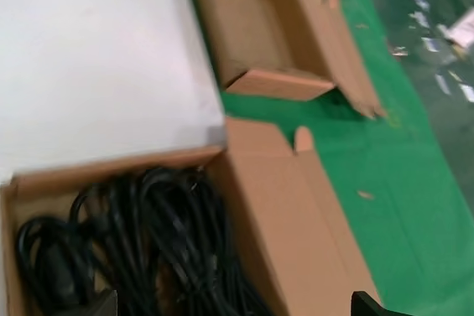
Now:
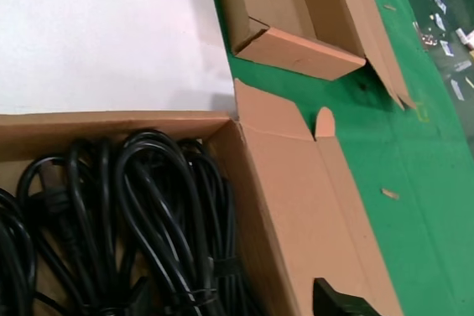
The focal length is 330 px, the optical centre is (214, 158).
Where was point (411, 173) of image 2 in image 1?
[384, 174]
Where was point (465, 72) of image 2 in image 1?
[449, 66]
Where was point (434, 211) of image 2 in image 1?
[407, 206]
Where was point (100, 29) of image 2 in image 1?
[116, 86]
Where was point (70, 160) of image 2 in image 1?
[109, 194]
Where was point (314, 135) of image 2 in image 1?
[294, 150]
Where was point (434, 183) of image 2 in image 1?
[406, 181]
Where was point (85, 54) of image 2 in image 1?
[107, 108]
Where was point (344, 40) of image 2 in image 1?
[316, 67]
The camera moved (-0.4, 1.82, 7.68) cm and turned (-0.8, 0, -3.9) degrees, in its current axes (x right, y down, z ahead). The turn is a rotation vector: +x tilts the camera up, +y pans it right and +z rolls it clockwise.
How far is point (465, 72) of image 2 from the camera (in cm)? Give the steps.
In image 1: (449, 66)
Lens distortion: small
Without the rotation = (449, 66) rotated by (0.8, 0, 3.9) degrees = (456, 77)
Disparity in x = 456 − 465 = -9 px, too small to triangulate
Estimated depth ≈ 236.1 cm
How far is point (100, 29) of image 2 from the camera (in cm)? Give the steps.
In image 1: (116, 86)
Lens distortion: small
Without the rotation = (116, 86) rotated by (0.8, 0, 3.9) degrees = (121, 75)
Disparity in y = 75 − 29 = 46 px
Pixels from centre = 75 − 158 = -83 px
Depth = (focal length × move down − pixels from centre × move ahead) ÷ disparity = (330 × 1.82 − (-83) × 7.68) ÷ 46 = (600.6 − (-637.44)) ÷ 46 = 1238.04 ÷ 46 = 26.9 cm
